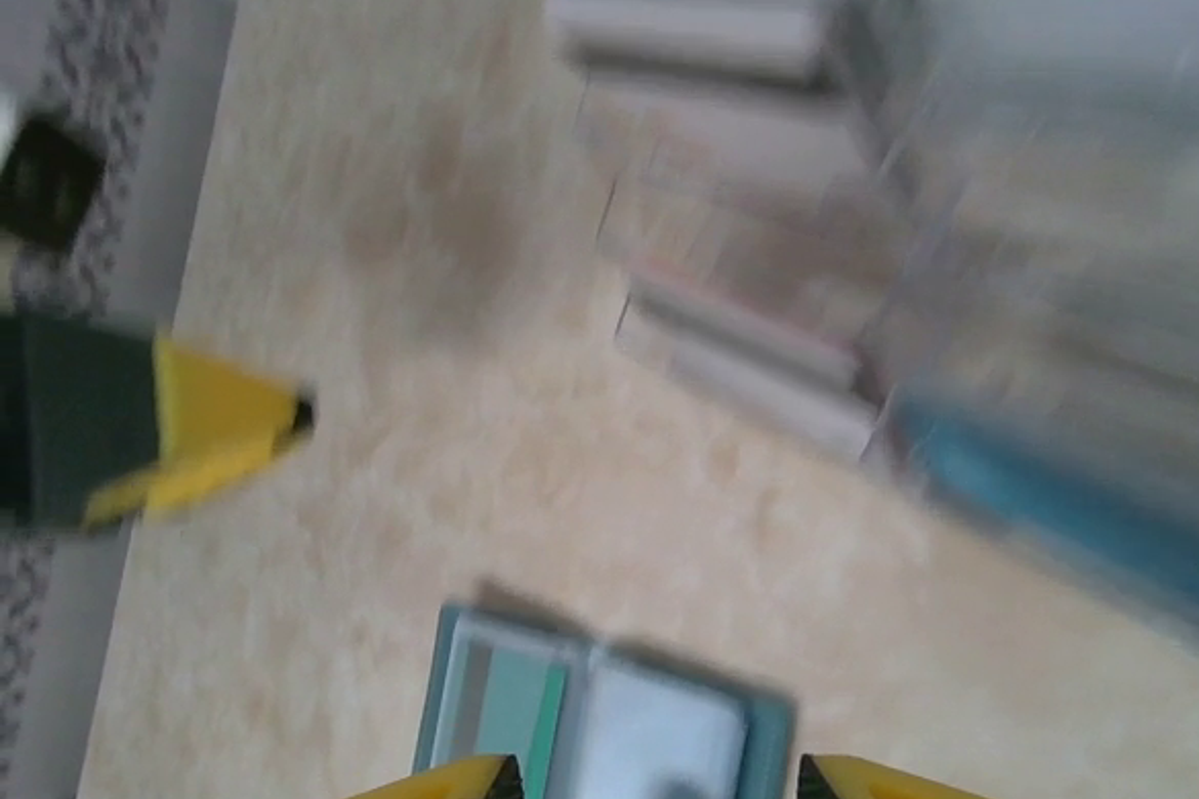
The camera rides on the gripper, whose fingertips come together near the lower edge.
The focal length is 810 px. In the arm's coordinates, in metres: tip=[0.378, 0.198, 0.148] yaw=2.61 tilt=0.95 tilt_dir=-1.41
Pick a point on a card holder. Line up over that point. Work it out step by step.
Card holder: at (636, 781)
Where the gripper would land: (1029, 730)
Gap right in the picture ≈ -0.116 m
Gap up in the picture ≈ -0.020 m
Picture right, in the arm's axes = (cos(yaw), sin(yaw)) = (cos(2.61), sin(2.61)) = (-0.862, 0.507)
Picture up, in the arm's axes = (-sin(yaw), cos(yaw)) = (-0.507, -0.862)
Move = gap right × picture right + gap up × picture up = -0.116 × (-0.862, 0.507) + (-0.020) × (-0.507, -0.862) = (0.110, -0.042) m
New position = tip + move = (0.378, 0.198) + (0.110, -0.042) = (0.488, 0.156) m
Length of the move = √(0.110² + (-0.042)²) = 0.118 m
Lined up before the move (within 0.02 m)? 0.118 ≥ 0.02, so no
